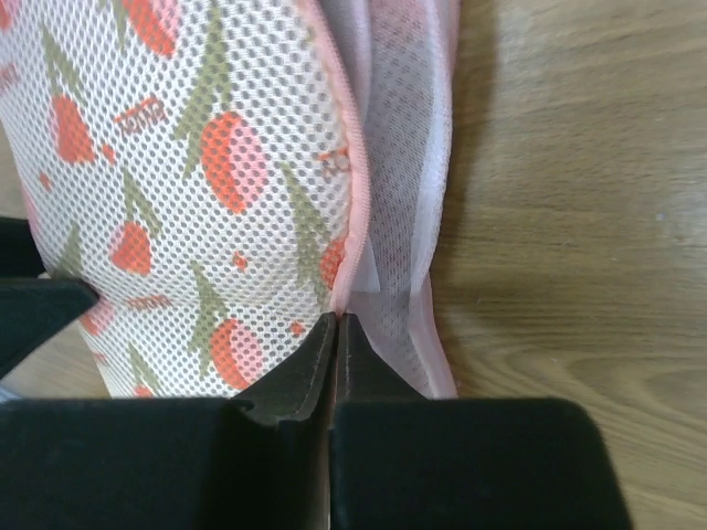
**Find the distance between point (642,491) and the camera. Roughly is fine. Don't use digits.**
fourteen centimetres

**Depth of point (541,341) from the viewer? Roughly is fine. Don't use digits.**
fourteen centimetres

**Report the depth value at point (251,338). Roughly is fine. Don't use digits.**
sixteen centimetres

